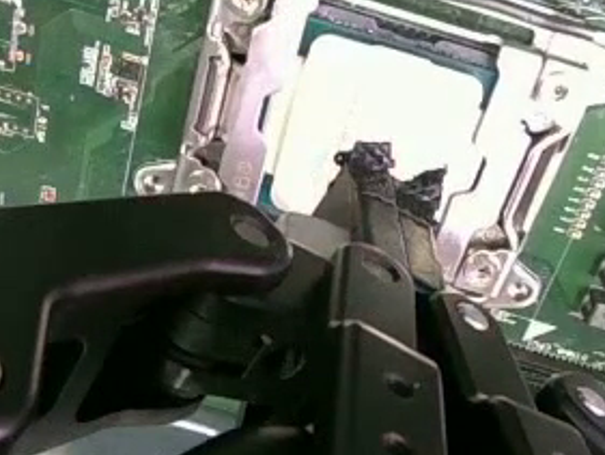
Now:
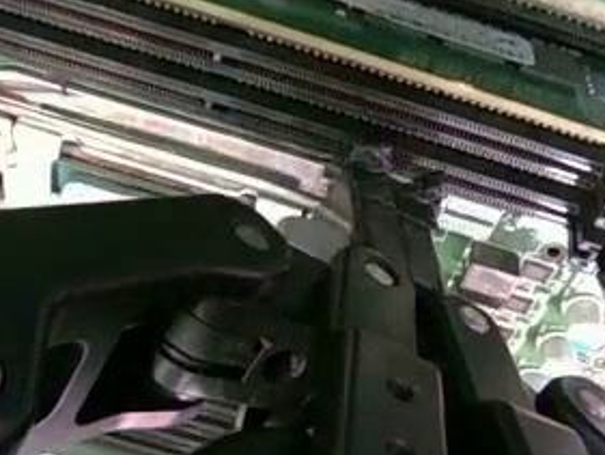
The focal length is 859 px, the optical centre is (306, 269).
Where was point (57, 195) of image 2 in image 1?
[300, 55]
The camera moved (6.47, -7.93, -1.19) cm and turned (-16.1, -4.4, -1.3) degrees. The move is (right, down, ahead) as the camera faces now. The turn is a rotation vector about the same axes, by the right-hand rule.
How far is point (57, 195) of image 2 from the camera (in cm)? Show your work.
Match in image 1: (300, 55)
Lens distortion: small
Corrected for the turn = (300, 55) rotated by (16.1, 4.4, 1.3) degrees = (378, -229)
Shift in y = -229 - 195 = -424 px
Pixels from centre = -229 - 269 = -498 px
Depth = (focal length * move down - pixels from centre * move ahead) / shift = (859 * (-7.93) - (-498) * (-1.19)) / (-424) = (-6811.87 - 592.62) / (-424) = -7404.49 / (-424) = 17.5 cm
